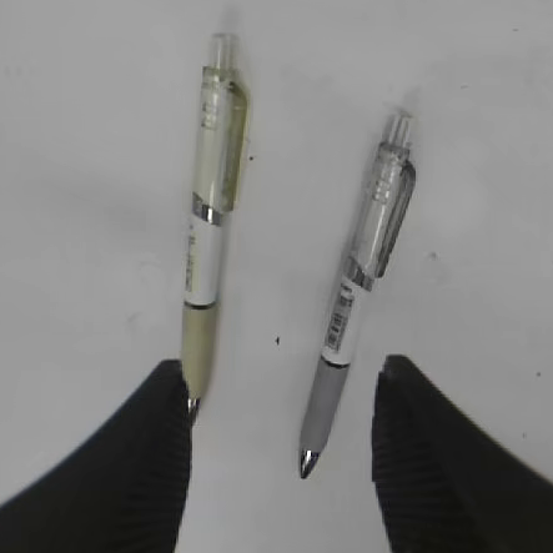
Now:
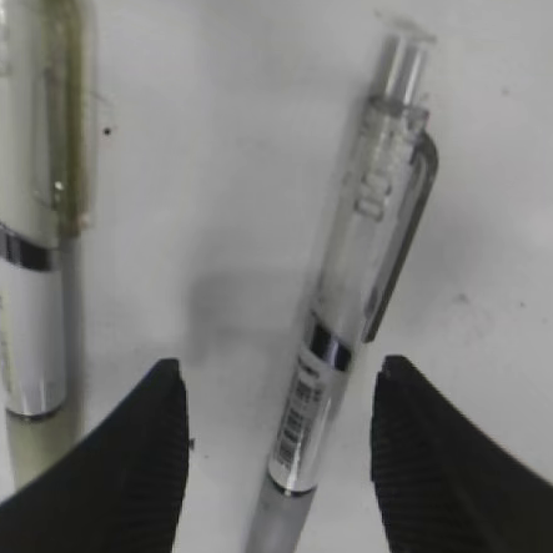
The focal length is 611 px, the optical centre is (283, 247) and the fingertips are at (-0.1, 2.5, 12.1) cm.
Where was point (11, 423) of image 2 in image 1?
[186, 309]
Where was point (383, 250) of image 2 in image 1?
[387, 220]
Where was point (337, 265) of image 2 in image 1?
[364, 229]
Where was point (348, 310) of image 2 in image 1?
[369, 255]
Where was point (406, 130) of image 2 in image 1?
[397, 159]
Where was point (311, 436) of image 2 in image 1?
[347, 328]
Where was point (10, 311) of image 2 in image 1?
[198, 245]
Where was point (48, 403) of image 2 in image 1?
[208, 299]
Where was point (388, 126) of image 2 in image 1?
[389, 157]
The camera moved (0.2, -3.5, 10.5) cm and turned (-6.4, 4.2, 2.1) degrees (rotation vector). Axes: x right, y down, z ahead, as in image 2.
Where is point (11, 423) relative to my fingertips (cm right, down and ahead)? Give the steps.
Match in image 1: (186, 309)
Lens distortion: small
Without the rotation = (186, 309) rotated by (6.4, -4.2, -2.1) degrees = (141, 245)
Parallax in y = 245 - 423 = -178 px
Pixels from centre = 245 - 247 = -2 px
Depth = (focal length * move down - pixels from centre * move ahead) / parallax = (611 * (-3.5) - (-2) * 10.5) / (-178) = (-2138.5 - (-21)) / (-178) = -2117.5 / (-178) = 11.9 cm
Right of the camera = (x - centre x) * depth / focal length = (11 - 283) * 11.9 / 611 = -5.3 cm
Down from the camera = (y - centre y) * depth / focal length = (423 - 247) * 11.9 / 611 = 3.4 cm
From the fingertips = (right, down, depth) - fingertips = (-5.3, 3.4, 11.9) - (-0.1, 2.5, 12.1) = (-5.2, 0.9, -0.2) cm
Between the fingers? no
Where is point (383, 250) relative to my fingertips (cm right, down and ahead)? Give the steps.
Match in image 1: (387, 220)
Lens distortion: small
Without the rotation = (387, 220) rotated by (6.4, -4.2, -2.1) degrees = (340, 149)
Parallax in y = 149 - 250 = -101 px
Pixels from centre = 149 - 247 = -98 px
Depth = (focal length * move down - pixels from centre * move ahead) / parallax = (611 * (-3.5) - (-98) * 10.5) / (-101) = (-2138.5 - (-1029)) / (-101) = -1109.5 / (-101) = 11.0 cm
Right of the camera = (x - centre x) * depth / focal length = (383 - 283) * 11.0 / 611 = 1.8 cm
Down from the camera = (y - centre y) * depth / focal length = (250 - 247) * 11.0 / 611 = 0.1 cm
From the fingertips = (right, down, depth) - fingertips = (1.8, 0.1, 11.0) - (-0.1, 2.5, 12.1) = (1.9, -2.4, -1.1) cm
Between the fingers? no
